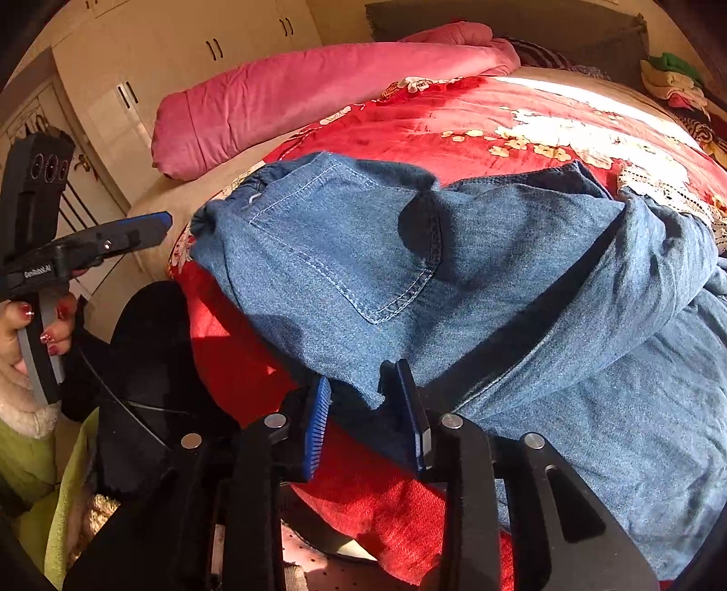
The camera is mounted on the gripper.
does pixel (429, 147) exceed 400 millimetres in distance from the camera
no

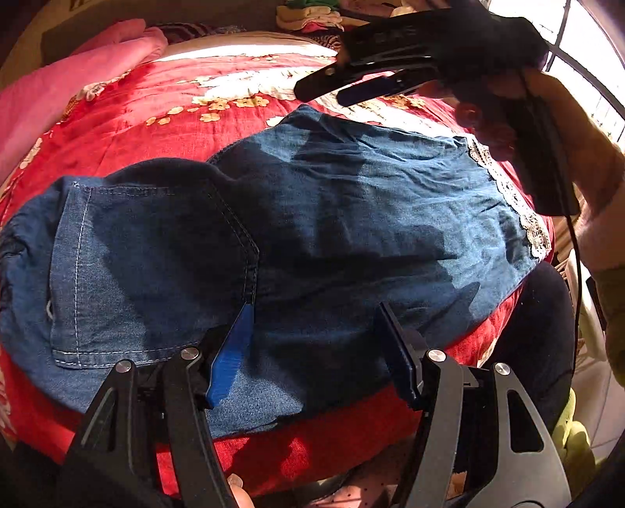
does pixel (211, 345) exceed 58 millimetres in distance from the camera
yes

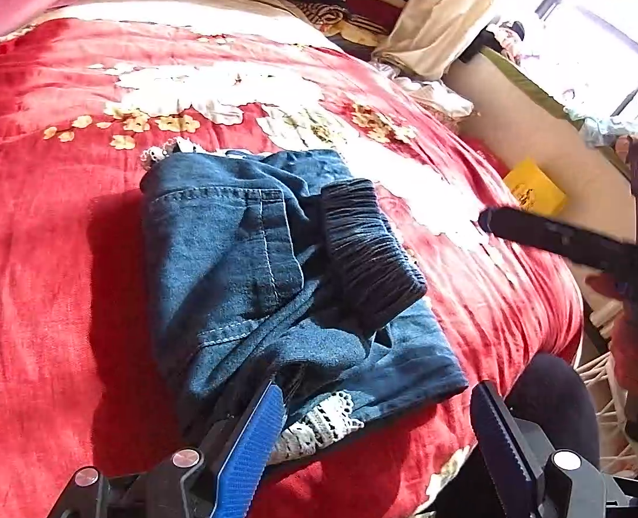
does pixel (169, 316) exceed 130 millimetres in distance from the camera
yes

